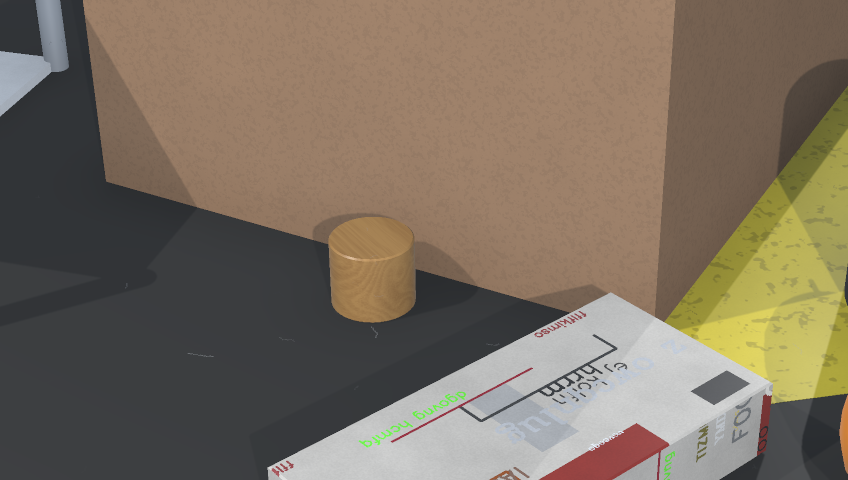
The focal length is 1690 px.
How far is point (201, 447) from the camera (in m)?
0.671
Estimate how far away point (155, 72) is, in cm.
80.8
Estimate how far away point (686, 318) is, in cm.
74.5
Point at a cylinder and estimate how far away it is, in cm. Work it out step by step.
Pixel: (372, 269)
Endpoints: (370, 217), (373, 322)
Apparent span = √((373 - 370)² + (322 - 217)²) = 105 px
Real span ≈ 4.8 cm
Depth = focal length × real span / apparent span = 1690 × 4.8 / 105 = 77.3 cm
